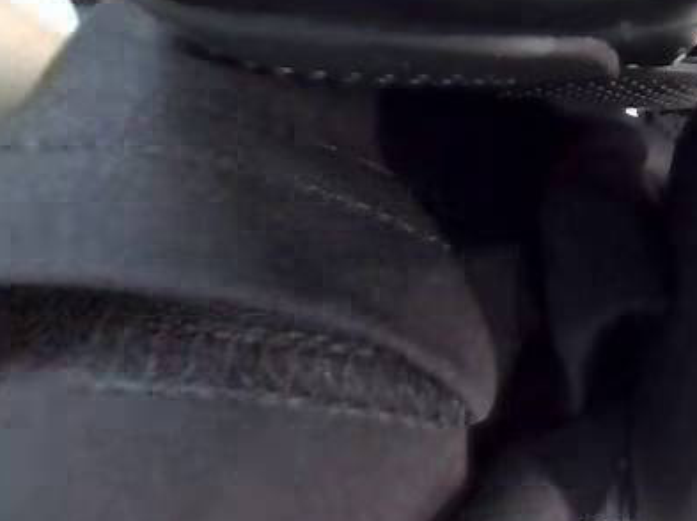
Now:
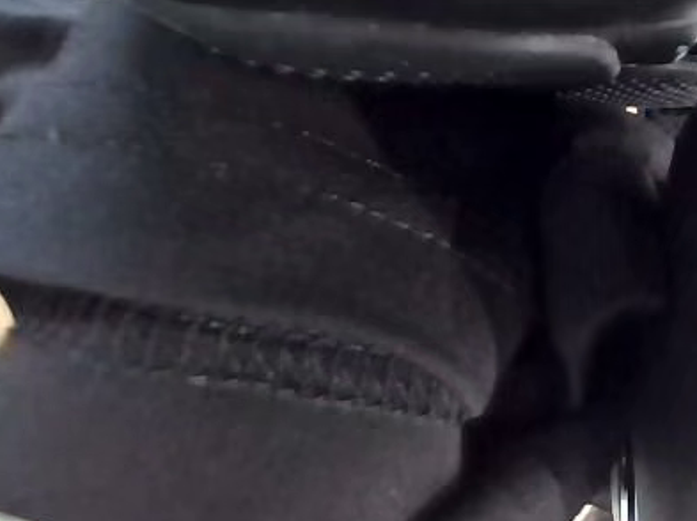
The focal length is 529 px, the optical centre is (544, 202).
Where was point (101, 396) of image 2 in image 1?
moved
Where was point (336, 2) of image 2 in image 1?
on the gripper
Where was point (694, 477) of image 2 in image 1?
on the gripper
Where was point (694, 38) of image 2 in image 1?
on the gripper
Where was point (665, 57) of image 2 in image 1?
on the gripper
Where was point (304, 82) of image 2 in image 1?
on the gripper
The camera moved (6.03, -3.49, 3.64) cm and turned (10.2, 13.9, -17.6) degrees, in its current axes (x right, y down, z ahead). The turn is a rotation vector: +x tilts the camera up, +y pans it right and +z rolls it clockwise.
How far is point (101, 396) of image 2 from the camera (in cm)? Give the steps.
Match in image 1: it moved, so can't triangulate
Estimated depth ~ 5.7 cm
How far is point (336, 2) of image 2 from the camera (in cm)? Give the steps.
Match in image 1: it moves with the camera, so can't triangulate
Estimated depth ~ 5.4 cm
